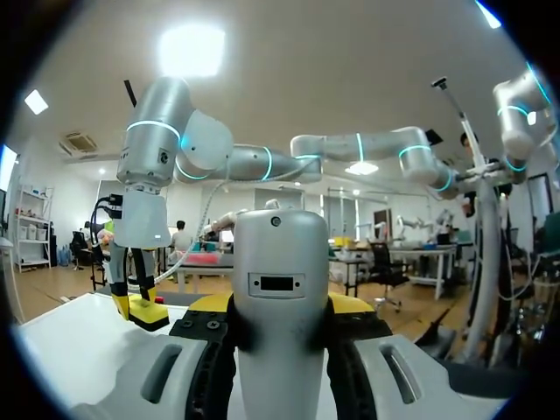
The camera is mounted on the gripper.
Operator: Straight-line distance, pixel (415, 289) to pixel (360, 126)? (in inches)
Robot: 117.4in
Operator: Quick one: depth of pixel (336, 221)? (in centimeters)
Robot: 560.7cm
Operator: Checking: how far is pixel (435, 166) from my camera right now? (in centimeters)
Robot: 45.0cm
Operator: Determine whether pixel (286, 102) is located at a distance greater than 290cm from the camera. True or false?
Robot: false
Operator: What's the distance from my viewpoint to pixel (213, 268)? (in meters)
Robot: 1.314m
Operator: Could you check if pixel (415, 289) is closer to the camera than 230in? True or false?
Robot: true
